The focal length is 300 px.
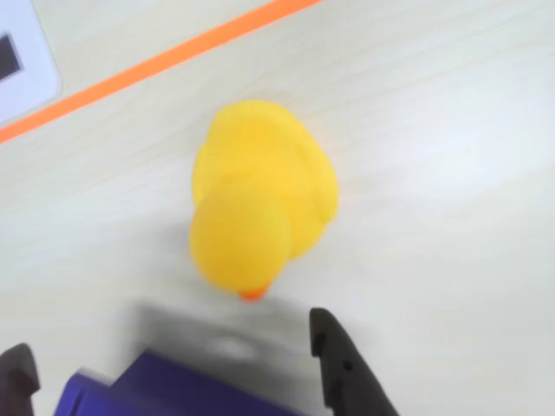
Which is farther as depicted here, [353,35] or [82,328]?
[82,328]

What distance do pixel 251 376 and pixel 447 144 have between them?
0.462 ft

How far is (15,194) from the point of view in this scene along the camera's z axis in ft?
0.606

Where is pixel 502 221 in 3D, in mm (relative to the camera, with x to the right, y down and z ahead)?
(99, -2, 119)

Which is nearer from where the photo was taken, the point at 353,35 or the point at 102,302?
the point at 353,35

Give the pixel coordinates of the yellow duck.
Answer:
[260, 199]

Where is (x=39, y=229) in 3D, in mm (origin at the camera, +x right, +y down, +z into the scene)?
(-129, 1, 183)

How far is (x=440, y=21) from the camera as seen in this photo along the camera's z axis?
115 mm

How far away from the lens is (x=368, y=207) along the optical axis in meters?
0.134

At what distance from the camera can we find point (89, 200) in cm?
17.0

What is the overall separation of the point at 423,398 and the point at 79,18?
245 millimetres

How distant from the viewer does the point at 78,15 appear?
15.2 centimetres

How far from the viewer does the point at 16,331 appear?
0.202m

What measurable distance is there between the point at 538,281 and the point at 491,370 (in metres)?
0.041

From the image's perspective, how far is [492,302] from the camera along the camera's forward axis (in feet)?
0.402

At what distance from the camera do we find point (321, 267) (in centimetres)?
14.2

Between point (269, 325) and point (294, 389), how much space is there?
1.32 inches
